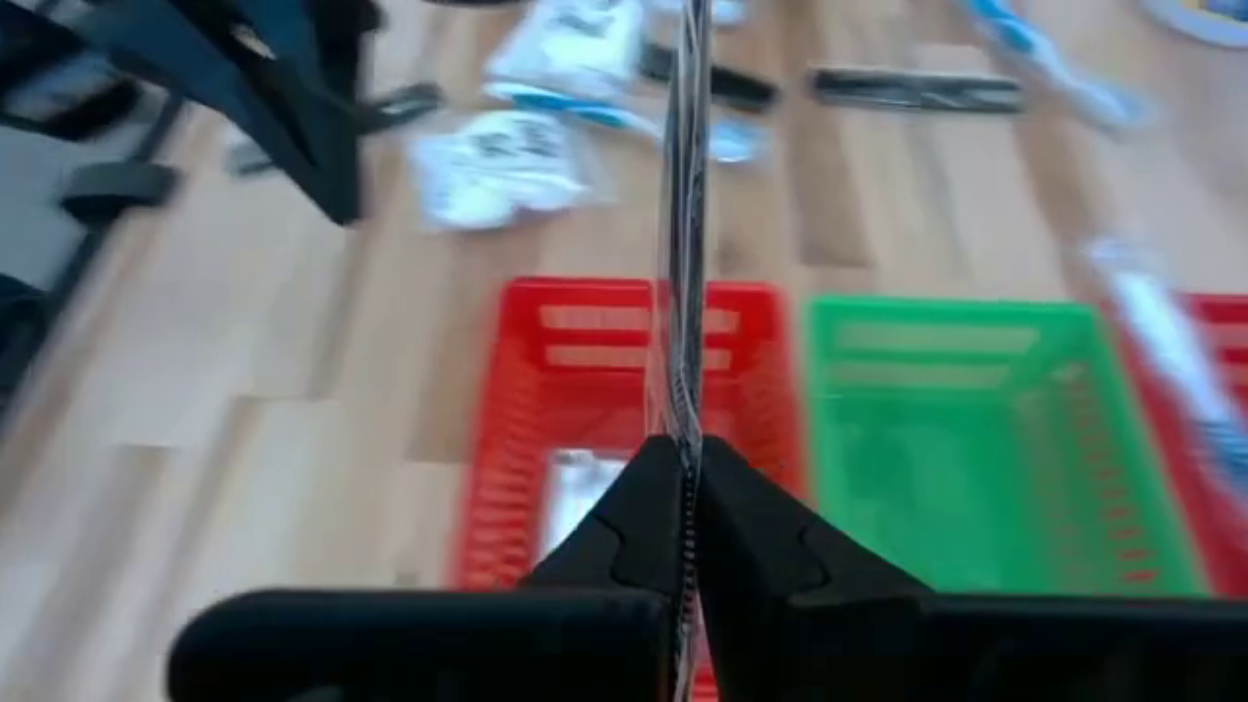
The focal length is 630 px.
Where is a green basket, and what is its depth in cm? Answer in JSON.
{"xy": [989, 478], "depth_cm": 26.3}
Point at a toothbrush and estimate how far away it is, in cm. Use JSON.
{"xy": [734, 147], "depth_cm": 35.9}
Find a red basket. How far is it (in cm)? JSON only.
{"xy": [566, 383], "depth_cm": 28.5}
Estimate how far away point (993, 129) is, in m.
0.367
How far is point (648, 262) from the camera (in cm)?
32.4
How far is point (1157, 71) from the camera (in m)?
0.390
